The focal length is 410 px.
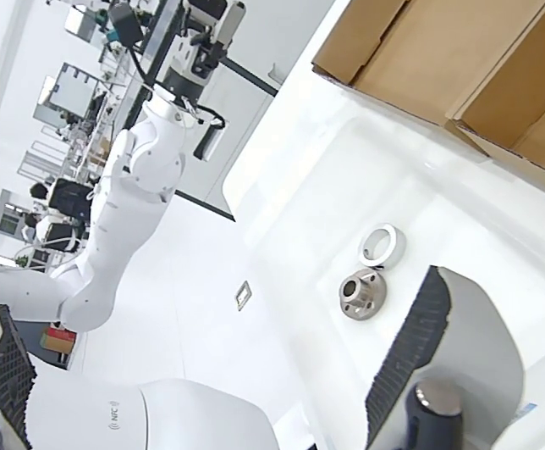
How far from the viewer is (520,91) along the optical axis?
0.358m

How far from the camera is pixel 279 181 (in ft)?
2.441

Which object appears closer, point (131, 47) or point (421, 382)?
point (421, 382)

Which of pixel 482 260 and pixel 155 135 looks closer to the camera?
pixel 482 260

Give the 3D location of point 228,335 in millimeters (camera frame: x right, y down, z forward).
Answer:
(-261, 589, 2137)

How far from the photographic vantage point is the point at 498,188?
380mm

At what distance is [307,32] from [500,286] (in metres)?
0.899

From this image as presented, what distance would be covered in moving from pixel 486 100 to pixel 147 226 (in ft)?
1.604

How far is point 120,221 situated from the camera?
0.624 m

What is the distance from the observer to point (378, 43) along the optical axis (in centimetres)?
62.7

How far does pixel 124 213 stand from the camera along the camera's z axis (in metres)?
0.618

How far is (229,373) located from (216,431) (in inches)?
63.56

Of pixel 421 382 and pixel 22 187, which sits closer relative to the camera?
pixel 421 382

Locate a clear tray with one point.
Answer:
(464, 188)

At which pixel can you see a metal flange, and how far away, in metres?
[361,294], 0.422 metres

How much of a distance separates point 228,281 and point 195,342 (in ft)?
1.455

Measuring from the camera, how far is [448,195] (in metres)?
0.419

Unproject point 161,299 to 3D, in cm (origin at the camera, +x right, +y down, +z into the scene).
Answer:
(-94.6, 59.7, 319.9)

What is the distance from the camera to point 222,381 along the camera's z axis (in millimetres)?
2008
